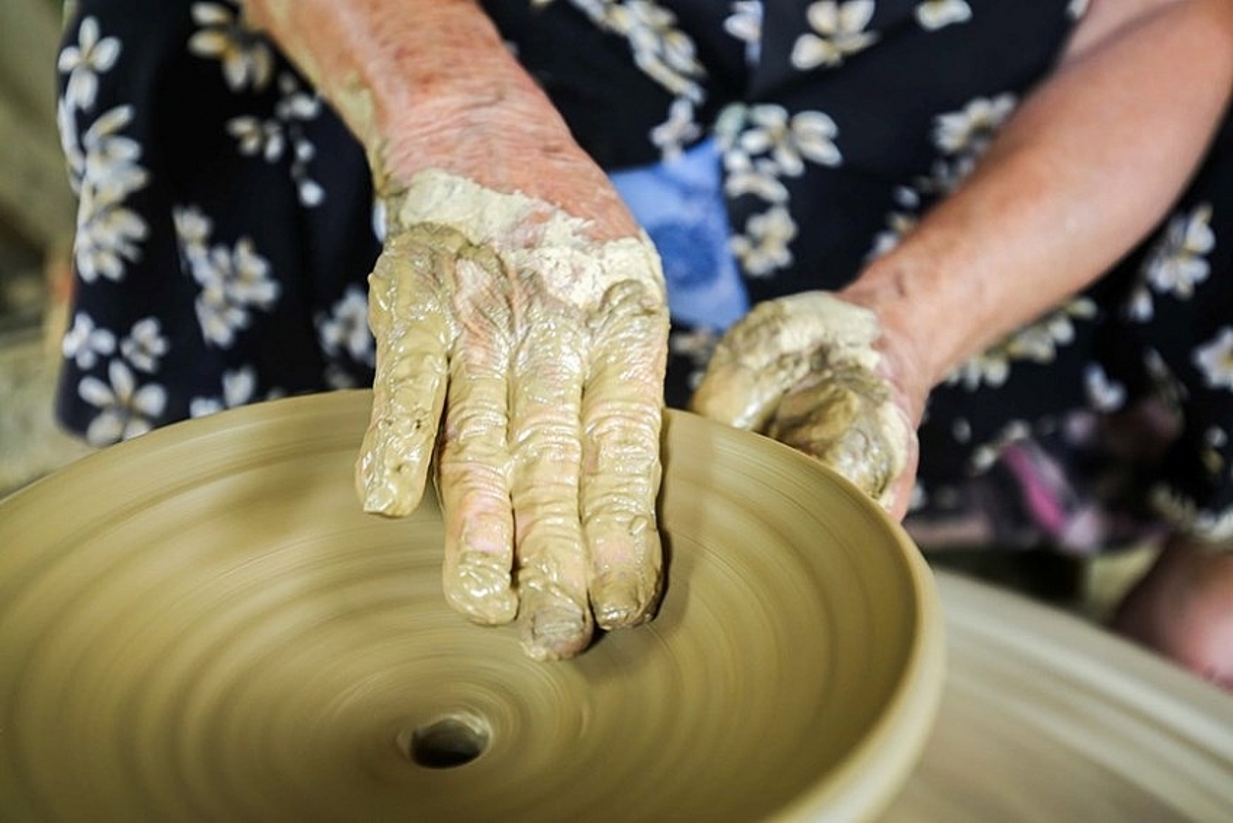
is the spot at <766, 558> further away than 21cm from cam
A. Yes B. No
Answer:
A. Yes
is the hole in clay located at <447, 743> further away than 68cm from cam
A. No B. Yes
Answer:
A. No
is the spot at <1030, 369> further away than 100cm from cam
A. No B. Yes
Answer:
A. No
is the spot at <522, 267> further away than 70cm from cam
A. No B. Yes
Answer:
A. No
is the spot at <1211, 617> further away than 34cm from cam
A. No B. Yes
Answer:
B. Yes
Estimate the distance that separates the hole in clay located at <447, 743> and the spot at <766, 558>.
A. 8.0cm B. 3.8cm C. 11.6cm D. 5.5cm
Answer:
C. 11.6cm
